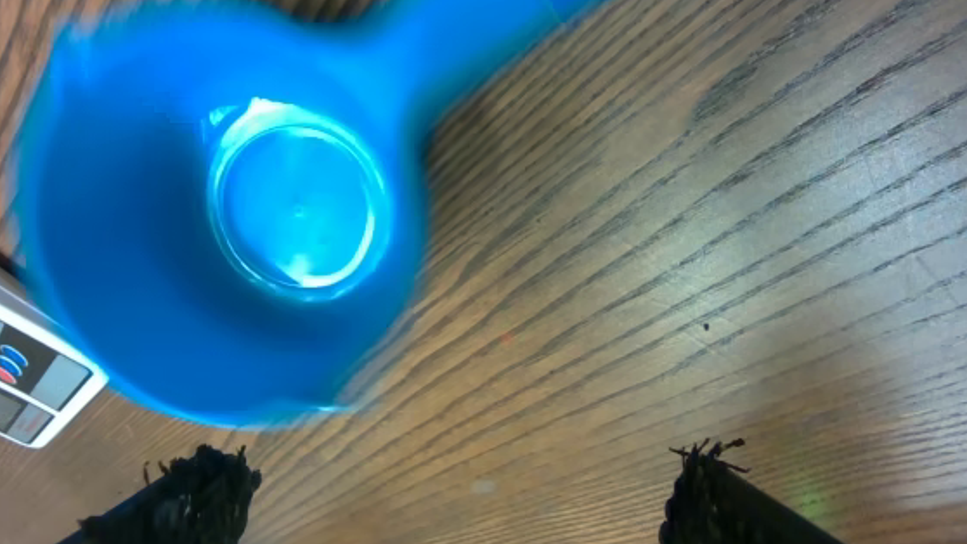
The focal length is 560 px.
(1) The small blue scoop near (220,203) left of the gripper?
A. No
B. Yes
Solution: B
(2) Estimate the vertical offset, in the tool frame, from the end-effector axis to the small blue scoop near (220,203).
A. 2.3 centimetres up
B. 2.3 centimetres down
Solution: A
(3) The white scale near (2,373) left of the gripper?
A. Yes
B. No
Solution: A
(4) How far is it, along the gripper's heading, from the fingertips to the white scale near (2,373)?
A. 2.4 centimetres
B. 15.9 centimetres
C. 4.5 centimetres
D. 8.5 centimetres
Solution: B
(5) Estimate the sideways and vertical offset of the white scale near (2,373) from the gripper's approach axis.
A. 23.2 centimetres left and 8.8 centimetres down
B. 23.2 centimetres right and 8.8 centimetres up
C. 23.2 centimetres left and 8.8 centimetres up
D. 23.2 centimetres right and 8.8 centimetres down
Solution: A
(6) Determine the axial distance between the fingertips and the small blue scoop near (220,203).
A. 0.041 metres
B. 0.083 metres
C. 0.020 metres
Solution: B
